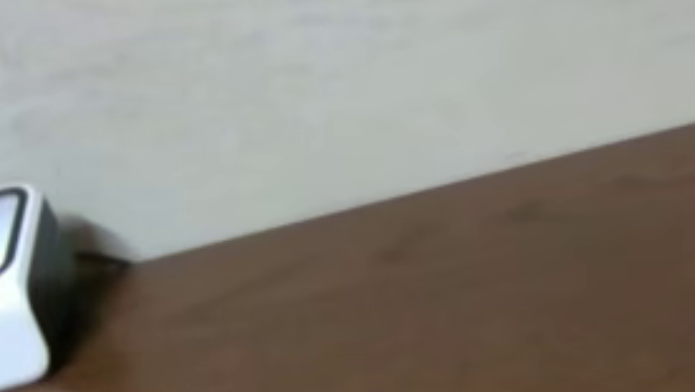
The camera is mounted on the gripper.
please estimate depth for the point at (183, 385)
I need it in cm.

46.7

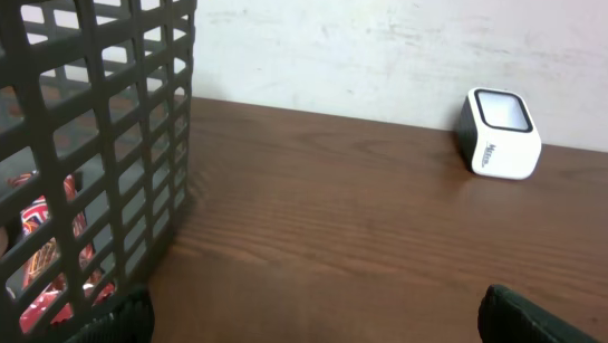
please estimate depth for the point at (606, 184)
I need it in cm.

49.8

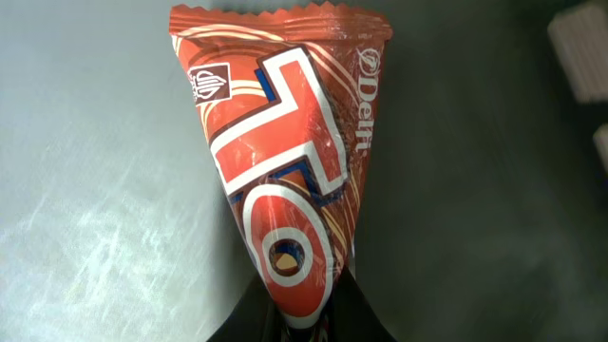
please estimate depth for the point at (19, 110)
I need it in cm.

8.7

